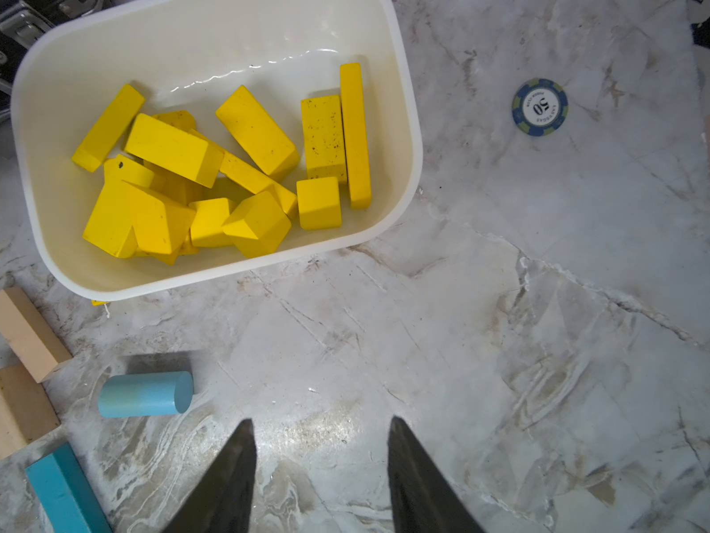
<question>Judge whether pixel x=652, y=305 lies more than 180 mm away from the camera. (Y/N)</question>
<answer>Y.</answer>
<question>depth from camera for pixel x=438, y=430
(Unit: mm) No need to be exact. Leave out the unit.</question>
<answer>248</answer>
<question>camera to pixel x=92, y=481 distance pls
(Unit: mm) No need to be exact. Leave out the unit.</question>
<answer>233</answer>
